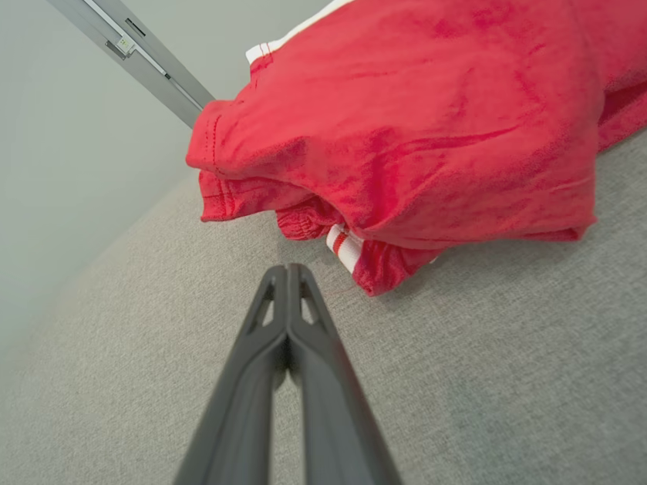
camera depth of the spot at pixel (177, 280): 28 cm
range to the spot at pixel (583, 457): 13 cm
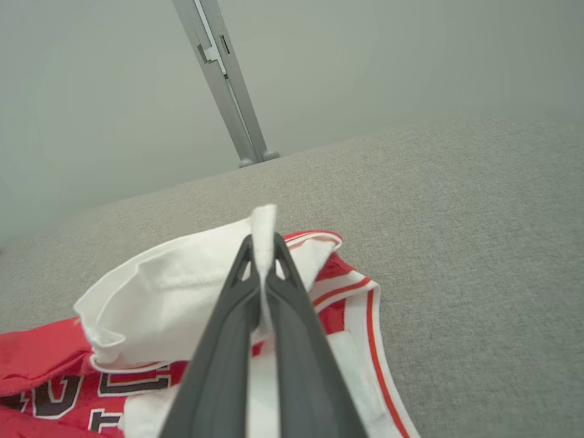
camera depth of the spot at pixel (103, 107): 61 cm
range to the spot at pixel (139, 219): 37 cm
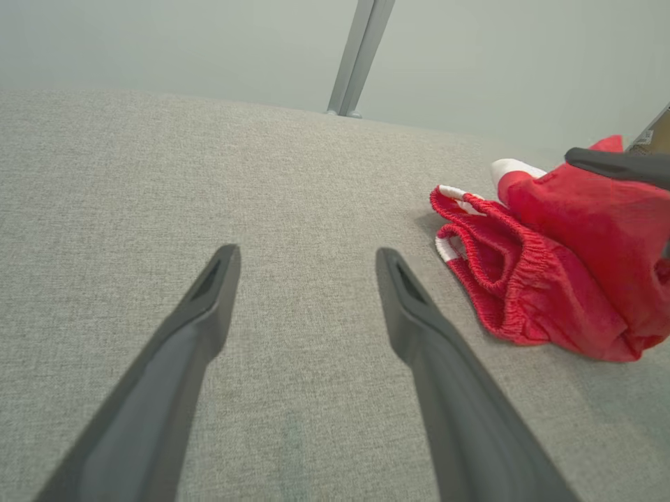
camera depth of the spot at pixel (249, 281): 20 cm
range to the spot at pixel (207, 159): 27 cm
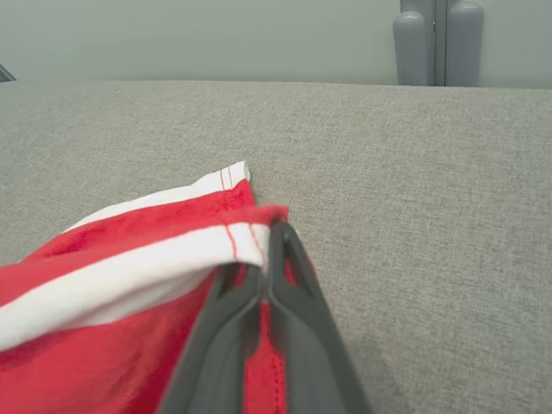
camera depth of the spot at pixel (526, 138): 22 cm
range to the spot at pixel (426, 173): 22 cm
